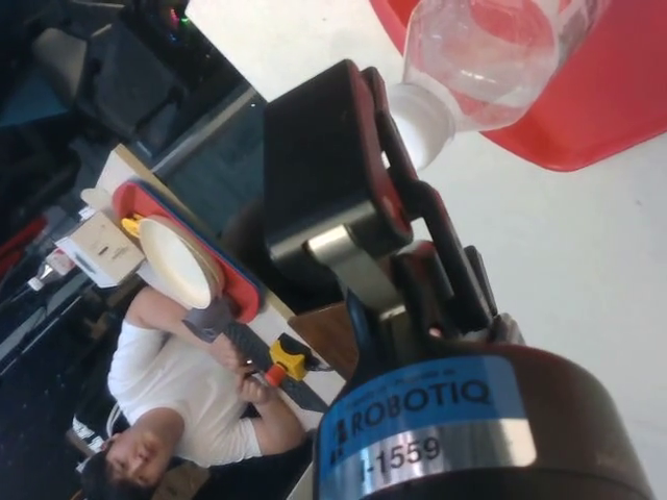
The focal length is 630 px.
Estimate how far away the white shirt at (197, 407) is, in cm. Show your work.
True size ≈ 50.9 cm
Edges: (114, 353), (258, 447)
Apparent size = sqrt((258 - 114)^2 + (447 - 353)^2) = 172 px
Distance = focal length * true size / apparent size = 630 * 50.9 / 172 = 186.4 cm
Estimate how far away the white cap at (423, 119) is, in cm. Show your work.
True size ≈ 3.0 cm
Edges: (408, 84), (438, 152)
Apparent size = sqrt((438 - 408)^2 + (152 - 84)^2) = 74 px
Distance = focal length * true size / apparent size = 630 * 3.0 / 74 = 25.5 cm
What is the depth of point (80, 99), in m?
1.99
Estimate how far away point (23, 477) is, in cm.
439.6
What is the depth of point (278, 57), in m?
0.63
